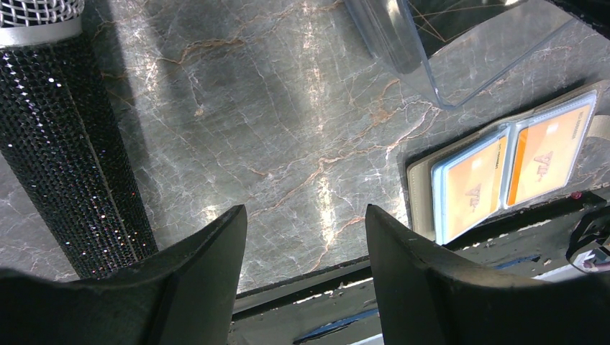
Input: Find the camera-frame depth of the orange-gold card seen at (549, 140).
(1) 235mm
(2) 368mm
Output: 1
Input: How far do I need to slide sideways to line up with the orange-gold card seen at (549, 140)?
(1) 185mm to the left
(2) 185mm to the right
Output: 2
